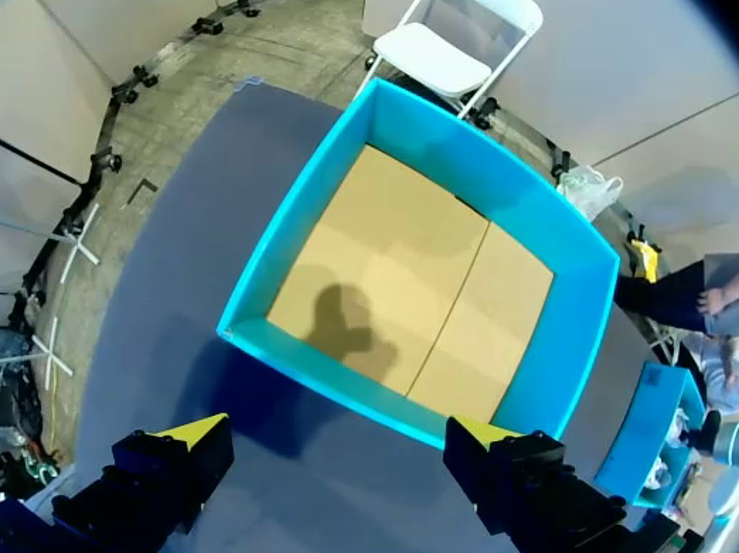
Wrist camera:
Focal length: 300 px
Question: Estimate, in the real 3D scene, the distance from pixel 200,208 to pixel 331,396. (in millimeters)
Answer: around 315 mm

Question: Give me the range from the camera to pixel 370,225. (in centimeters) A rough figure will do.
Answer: around 39 cm

